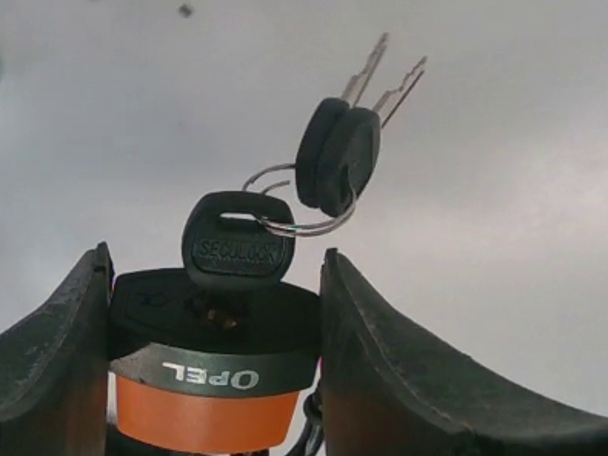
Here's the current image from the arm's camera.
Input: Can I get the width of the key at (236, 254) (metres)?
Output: 0.02 metres, roughly.
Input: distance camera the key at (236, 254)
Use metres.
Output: 0.13 metres, roughly.
